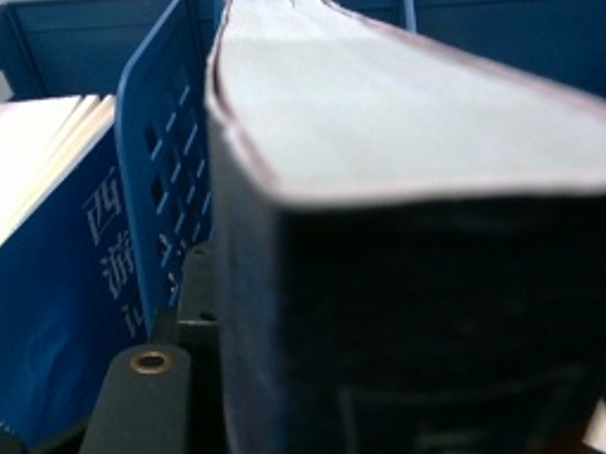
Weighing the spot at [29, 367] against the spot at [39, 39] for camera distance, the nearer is the spot at [29, 367].
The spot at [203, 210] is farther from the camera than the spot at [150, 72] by sixty-five millimetres.
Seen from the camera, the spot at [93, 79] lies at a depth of two hundred twenty-nine millimetres.
